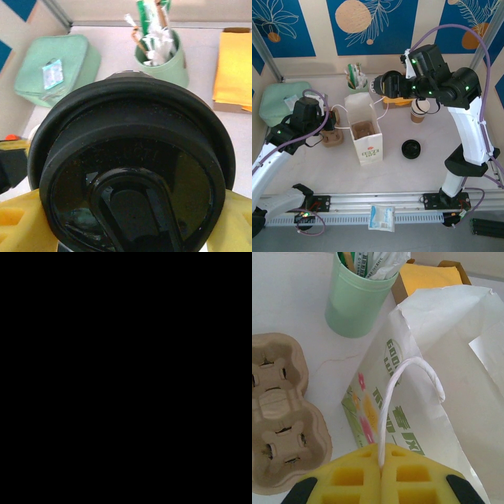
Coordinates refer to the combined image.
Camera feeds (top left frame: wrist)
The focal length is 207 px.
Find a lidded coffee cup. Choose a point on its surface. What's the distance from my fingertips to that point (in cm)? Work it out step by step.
Where the fingertips would meet: at (133, 199), depth: about 9.4 cm
Lidded coffee cup: at (132, 142), depth: about 7.0 cm
Ahead = object depth - fingertip depth = 7.0 - 9.4 = -2.4 cm
Right of the fingertips: about -0.1 cm
Down from the fingertips: about -2.8 cm
Total distance = sqrt(ahead^2 + right^2 + down^2) = sqrt((-2.4)^2 + (-0.1)^2 + (-2.8)^2) = 3.7 cm
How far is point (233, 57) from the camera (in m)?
0.495
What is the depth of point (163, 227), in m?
0.079
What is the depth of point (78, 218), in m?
0.081
